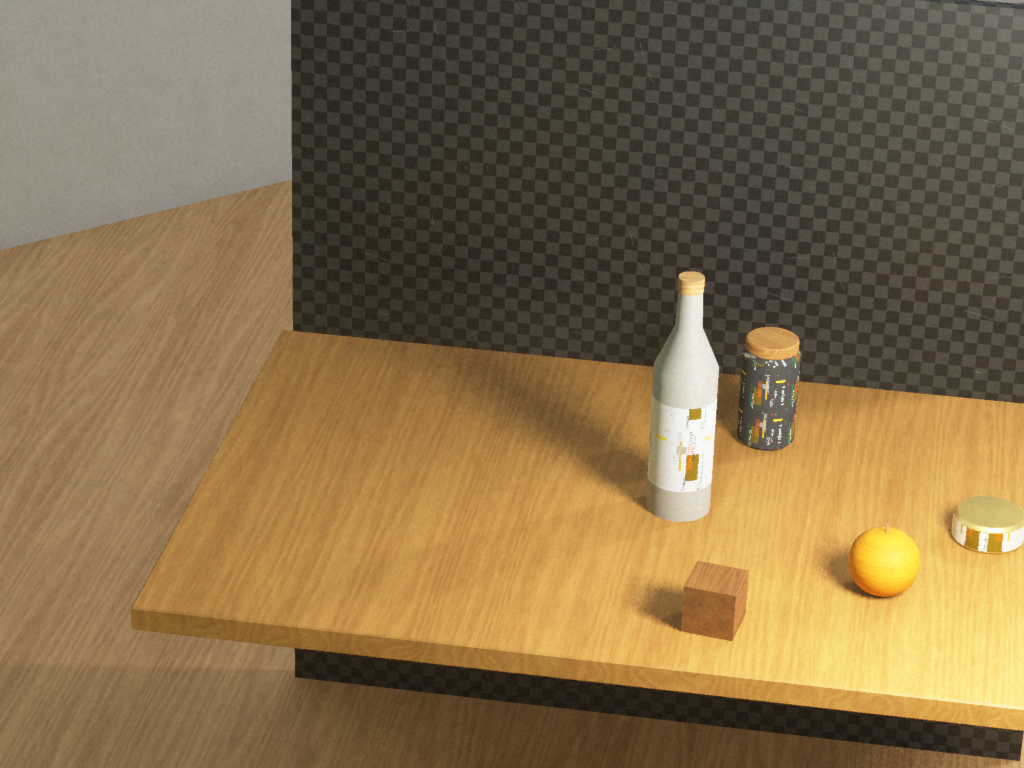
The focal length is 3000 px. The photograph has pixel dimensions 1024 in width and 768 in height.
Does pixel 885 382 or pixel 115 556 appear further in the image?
pixel 115 556

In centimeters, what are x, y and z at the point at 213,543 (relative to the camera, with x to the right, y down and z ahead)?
(-34.5, 18.4, 346.1)

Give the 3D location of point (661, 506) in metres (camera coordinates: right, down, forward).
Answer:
(0.176, 0.144, 3.535)

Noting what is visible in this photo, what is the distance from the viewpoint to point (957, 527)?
11.478ft

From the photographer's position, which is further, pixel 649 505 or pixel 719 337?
pixel 719 337

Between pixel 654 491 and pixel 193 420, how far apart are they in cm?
165.5

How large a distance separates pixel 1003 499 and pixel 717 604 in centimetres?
44.5

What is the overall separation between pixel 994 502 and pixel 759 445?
0.317 meters

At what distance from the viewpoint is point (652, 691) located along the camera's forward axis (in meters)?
4.244

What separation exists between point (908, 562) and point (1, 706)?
148.8cm

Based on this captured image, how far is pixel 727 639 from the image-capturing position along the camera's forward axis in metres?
3.302

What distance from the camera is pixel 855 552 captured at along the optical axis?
3.374 m

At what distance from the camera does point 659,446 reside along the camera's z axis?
3504 millimetres

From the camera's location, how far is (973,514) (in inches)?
137.80

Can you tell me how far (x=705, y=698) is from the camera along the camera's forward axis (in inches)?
166.70

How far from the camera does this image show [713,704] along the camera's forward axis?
4.236 m
